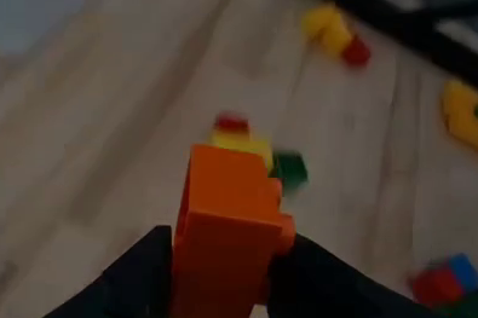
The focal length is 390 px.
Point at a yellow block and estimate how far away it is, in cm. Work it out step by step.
Location: (243, 142)
Edges: (216, 131), (271, 156)
Span in pixels = √((271 − 216)² + (156 − 131)²) = 60 px
Real span ≈ 5.9 cm
Distance from the camera = focal length × real span ÷ span in pixels = 390 × 5.9 ÷ 60 = 38.4 cm
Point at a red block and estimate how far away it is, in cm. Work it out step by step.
Location: (437, 288)
Edges: (430, 268), (442, 305)
Span in pixels = √((442 − 430)² + (305 − 268)²) = 39 px
Real span ≈ 3.4 cm
Distance from the camera = focal length × real span ÷ span in pixels = 390 × 3.4 ÷ 39 = 34.0 cm
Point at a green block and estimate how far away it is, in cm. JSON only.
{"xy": [289, 171], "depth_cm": 38.6}
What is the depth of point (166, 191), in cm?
35.9
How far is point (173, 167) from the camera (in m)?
0.375
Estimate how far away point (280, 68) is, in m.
0.506
